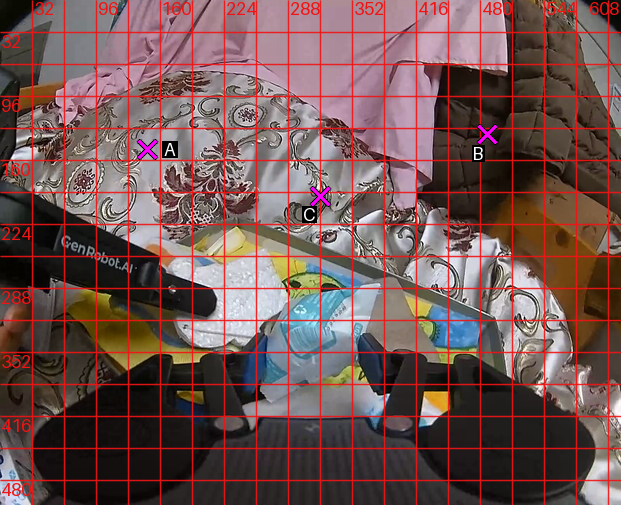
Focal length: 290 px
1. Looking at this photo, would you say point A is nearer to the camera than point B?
Yes
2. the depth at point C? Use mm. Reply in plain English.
In this image, the depth of point C is roughly 412 mm.
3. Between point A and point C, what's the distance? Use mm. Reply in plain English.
Point C lies at a distance from point A of about 276 mm.
